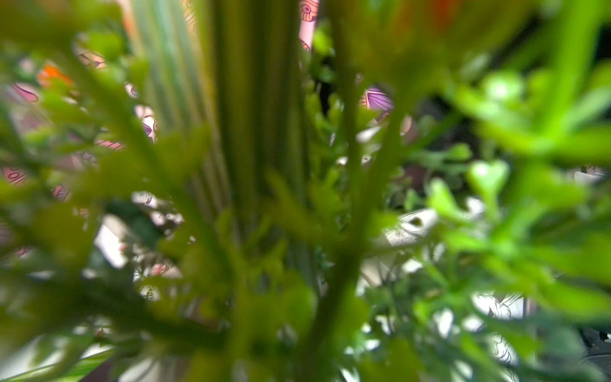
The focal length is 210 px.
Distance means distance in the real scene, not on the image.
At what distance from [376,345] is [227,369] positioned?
2.38 inches

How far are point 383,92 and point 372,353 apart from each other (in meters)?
0.090

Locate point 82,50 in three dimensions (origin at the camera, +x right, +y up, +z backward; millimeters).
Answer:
(-67, 41, -68)

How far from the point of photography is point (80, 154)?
96 mm

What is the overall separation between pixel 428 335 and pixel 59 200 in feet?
0.518

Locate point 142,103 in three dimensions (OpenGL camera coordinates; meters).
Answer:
(-0.061, 0.031, -0.086)

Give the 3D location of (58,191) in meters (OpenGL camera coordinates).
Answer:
(-0.078, -0.002, -0.071)

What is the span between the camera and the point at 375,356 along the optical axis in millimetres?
83

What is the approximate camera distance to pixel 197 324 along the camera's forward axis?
0.074 m

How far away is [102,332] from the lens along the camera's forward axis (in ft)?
0.225

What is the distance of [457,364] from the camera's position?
10.0cm

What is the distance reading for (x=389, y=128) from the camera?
0.062m

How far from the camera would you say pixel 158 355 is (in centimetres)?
7.1

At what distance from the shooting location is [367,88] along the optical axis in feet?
0.209

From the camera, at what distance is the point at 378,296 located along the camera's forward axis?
0.105m
